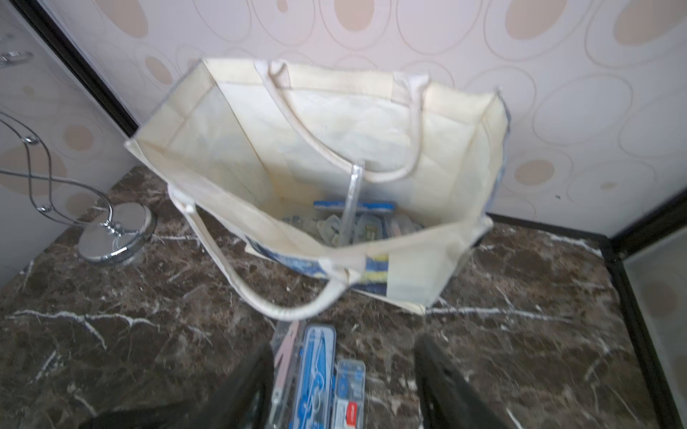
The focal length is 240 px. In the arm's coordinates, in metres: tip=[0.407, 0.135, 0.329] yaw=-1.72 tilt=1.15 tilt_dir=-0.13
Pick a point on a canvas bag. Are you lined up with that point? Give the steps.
Canvas bag: pixel (251, 139)
Where the gripper would land if lowered straight down: (356, 401)
Gap right in the image ~ -0.158 m
Gap up in the image ~ 0.315 m
Image right, in the arm's axes = (cos(yaw), sin(yaw)) = (cos(-1.72), sin(-1.72)) = (-0.149, -0.989)
Image up, in the arm's axes = (-sin(yaw), cos(yaw)) = (0.989, -0.149)
Move = gap right * image right + gap up * image up = -0.158 * (-0.149, -0.989) + 0.315 * (0.989, -0.149) = (0.335, 0.109) m
Target = tip + move = (0.407, 0.135) + (0.335, 0.109) = (0.742, 0.244) m
Distance to move = sqrt(0.335**2 + 0.109**2) = 0.352 m
Lined up (within 0.02 m)? 0.352 >= 0.02, so no
